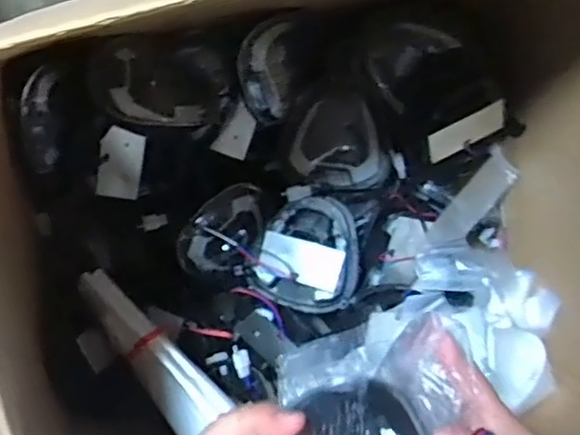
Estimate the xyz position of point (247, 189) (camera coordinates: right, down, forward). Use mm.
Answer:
(-53, -35, 793)

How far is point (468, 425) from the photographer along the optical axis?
1.120 feet

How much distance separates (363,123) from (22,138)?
1.337ft

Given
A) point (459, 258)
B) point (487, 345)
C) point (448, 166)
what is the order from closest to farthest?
point (487, 345)
point (459, 258)
point (448, 166)

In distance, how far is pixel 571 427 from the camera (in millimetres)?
591

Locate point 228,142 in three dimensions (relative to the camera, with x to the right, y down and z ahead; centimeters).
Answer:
(-8.3, -10.1, 85.6)

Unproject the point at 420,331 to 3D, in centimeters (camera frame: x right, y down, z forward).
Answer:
(7.8, 6.9, 38.1)

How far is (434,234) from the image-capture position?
78.2 centimetres

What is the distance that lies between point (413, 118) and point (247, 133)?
0.218 m

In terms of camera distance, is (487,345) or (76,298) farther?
(76,298)

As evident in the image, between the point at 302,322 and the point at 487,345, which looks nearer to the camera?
the point at 487,345

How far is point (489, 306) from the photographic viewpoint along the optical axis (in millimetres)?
664

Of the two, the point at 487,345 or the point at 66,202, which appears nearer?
the point at 487,345

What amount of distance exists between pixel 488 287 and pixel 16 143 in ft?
1.783

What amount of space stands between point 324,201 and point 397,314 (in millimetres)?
160

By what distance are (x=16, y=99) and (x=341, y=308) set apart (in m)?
0.435

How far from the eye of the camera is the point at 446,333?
37.1 centimetres

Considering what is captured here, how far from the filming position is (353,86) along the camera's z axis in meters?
0.806

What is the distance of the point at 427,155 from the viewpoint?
77.5cm

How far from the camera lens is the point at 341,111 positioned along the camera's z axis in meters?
0.824

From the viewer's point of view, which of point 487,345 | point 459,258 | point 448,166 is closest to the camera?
point 487,345

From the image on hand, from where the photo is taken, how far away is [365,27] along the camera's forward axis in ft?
2.559

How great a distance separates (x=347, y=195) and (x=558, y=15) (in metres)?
0.302
